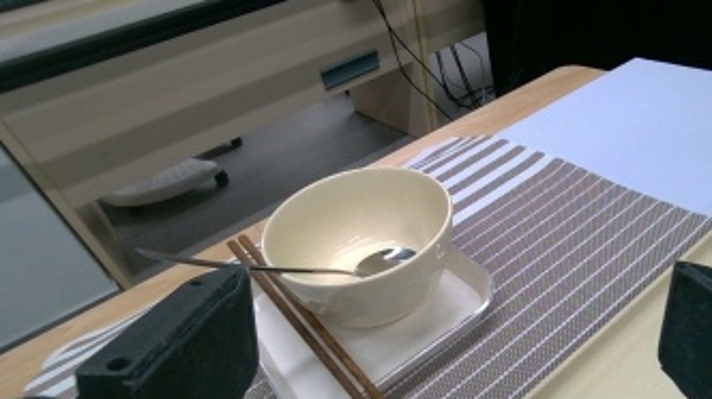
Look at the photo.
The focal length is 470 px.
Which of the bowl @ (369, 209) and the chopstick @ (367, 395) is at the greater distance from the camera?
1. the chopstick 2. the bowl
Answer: 2. the bowl
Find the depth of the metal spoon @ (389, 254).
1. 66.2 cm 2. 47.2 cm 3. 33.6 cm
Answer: 3. 33.6 cm
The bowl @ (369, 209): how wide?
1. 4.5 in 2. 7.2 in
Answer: 1. 4.5 in
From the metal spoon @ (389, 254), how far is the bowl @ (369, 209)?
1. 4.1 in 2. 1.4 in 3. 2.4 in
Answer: 2. 1.4 in
